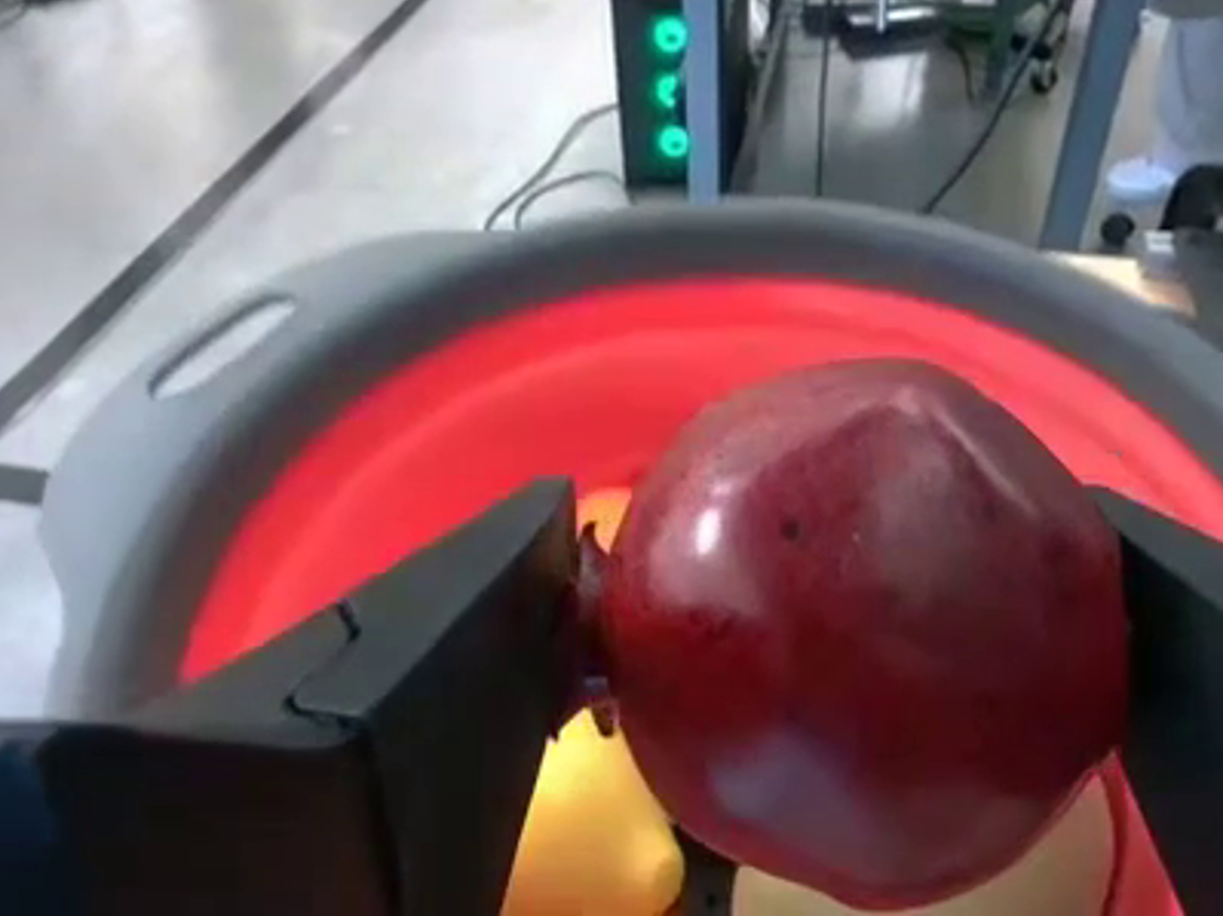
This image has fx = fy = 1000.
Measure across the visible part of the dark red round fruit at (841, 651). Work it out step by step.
Actual size ≈ 4.3 cm
Opposite edges: (675, 818), (1046, 447)
Size in pixels = √((1046 - 675)² + (818 - 447)²) = 525 px
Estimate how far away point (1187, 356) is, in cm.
18.5
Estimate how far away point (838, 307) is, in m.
0.215
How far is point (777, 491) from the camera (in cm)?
7.6
